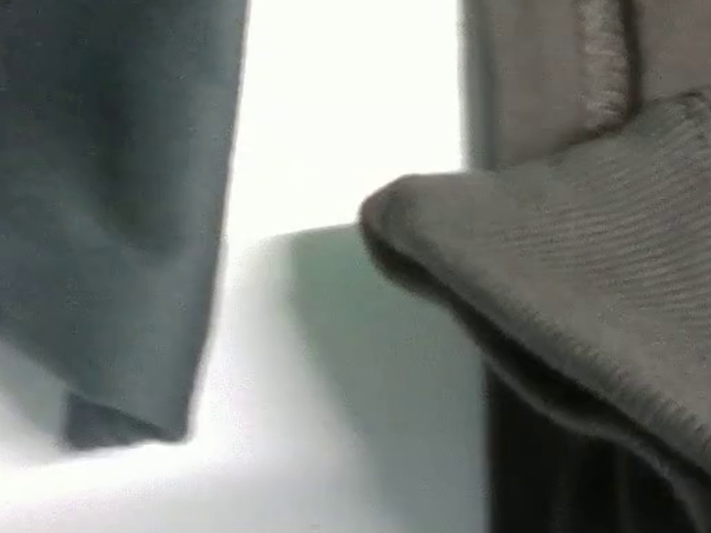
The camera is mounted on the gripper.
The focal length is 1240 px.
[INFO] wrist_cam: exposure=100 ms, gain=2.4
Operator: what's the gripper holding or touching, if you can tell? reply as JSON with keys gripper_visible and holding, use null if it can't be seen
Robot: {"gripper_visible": false, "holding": null}
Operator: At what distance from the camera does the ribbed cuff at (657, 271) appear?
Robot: about 6.1 inches
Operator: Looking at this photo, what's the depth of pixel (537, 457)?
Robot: about 6.8 inches
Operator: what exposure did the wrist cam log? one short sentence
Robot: The wrist cam logged an exposure of 100 ms.
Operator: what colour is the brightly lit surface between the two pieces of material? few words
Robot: white
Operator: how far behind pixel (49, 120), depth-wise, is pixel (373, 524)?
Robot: about 1.0 inches
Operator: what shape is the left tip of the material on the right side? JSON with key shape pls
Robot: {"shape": "rounded point"}
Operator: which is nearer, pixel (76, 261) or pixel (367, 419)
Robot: pixel (76, 261)
